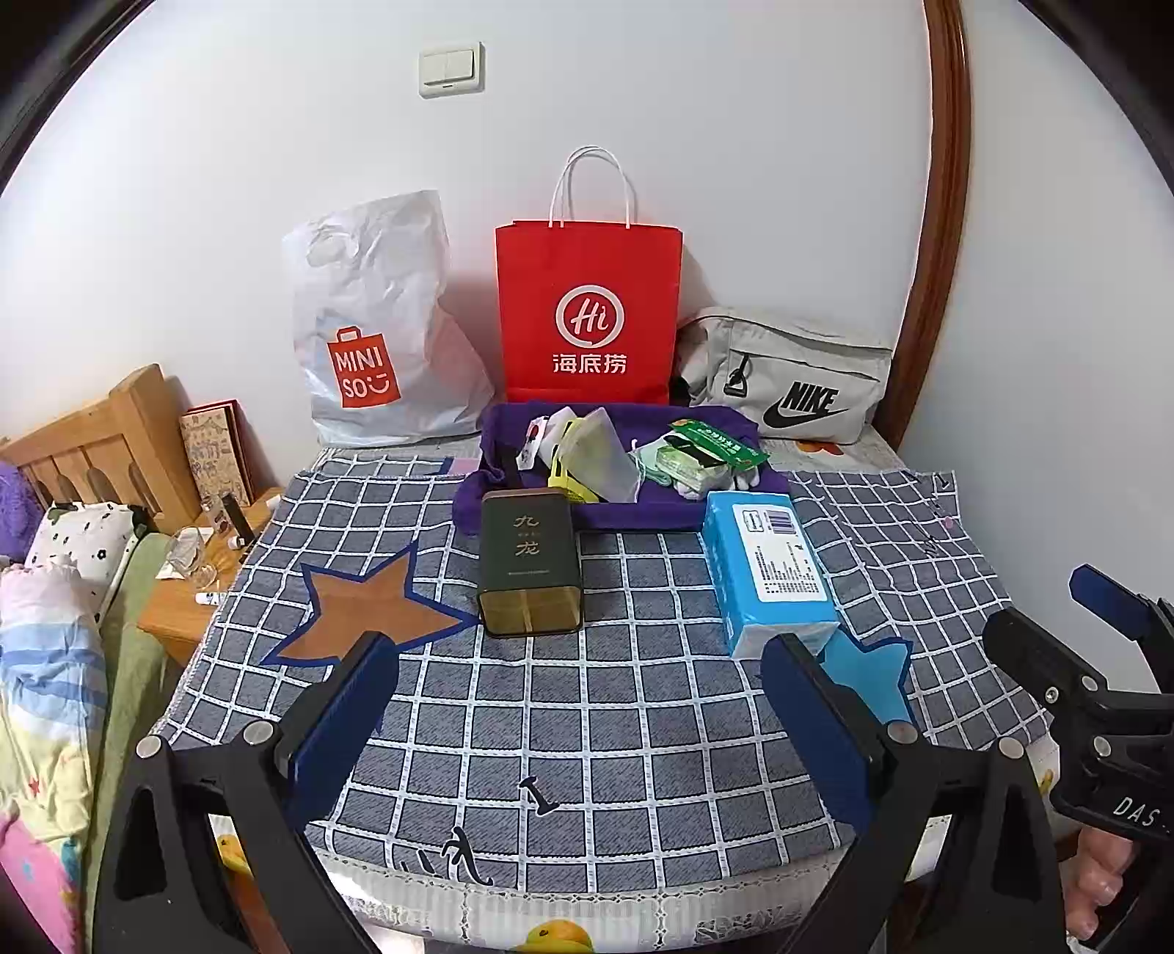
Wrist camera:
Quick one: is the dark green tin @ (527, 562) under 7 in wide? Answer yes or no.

yes

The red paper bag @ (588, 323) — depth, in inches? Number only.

21.1

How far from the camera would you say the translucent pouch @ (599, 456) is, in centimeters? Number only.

47.9

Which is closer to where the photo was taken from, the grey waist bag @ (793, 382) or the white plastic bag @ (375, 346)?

white plastic bag

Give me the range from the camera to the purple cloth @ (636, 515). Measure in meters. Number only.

0.443

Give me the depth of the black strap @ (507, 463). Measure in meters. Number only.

0.531

